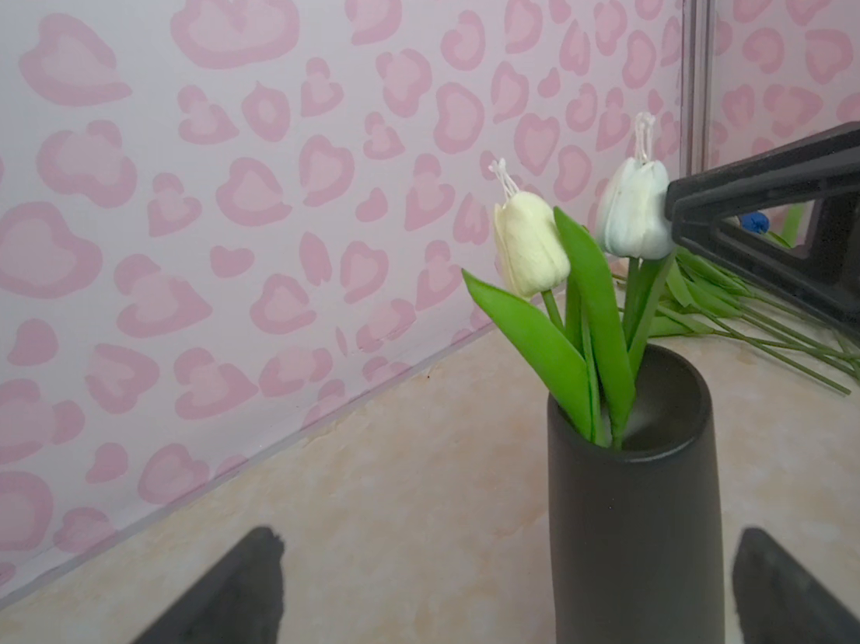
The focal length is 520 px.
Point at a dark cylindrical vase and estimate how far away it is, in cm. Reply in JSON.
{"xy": [632, 503], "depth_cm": 20.9}
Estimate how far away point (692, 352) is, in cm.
56.6
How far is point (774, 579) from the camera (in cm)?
8.0
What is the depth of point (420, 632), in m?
0.36
